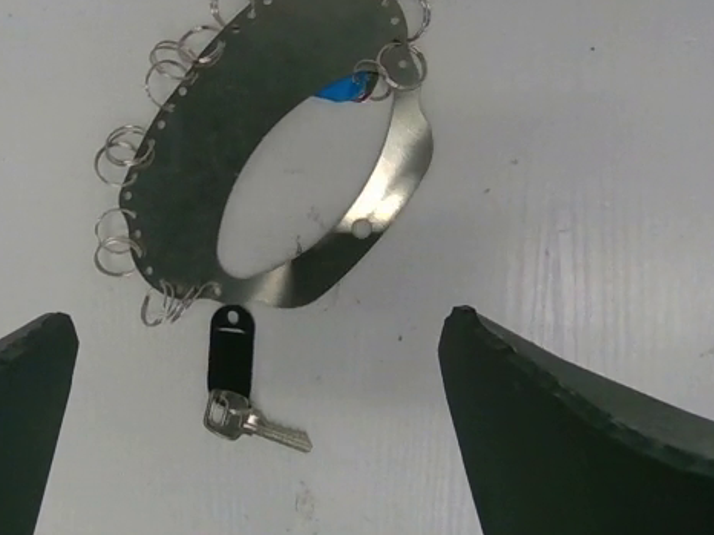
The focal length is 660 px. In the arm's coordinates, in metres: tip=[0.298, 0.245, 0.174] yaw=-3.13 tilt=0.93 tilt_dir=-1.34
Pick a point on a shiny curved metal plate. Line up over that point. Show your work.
Shiny curved metal plate: pixel (320, 26)
Where the gripper would land: (360, 286)
Offset right in the image: about -0.017 m
Offset up in the image: about 0.118 m
Image right, in the arm's axes = (cos(yaw), sin(yaw)) = (cos(-3.13), sin(-3.13)) = (-1.000, -0.012)
Image up, in the arm's axes = (-sin(yaw), cos(yaw)) = (0.012, -1.000)
Move = offset right * image right + offset up * image up = -0.017 * (-1.000, -0.012) + 0.118 * (0.012, -1.000) = (0.018, -0.118) m
Goal = tip + move = (0.298, 0.245) + (0.018, -0.118) = (0.316, 0.127) m
Distance to move = sqrt(0.018^2 + (-0.118)^2) = 0.119 m
Already lined up (within 0.02 m)? 0.119 >= 0.02, so no
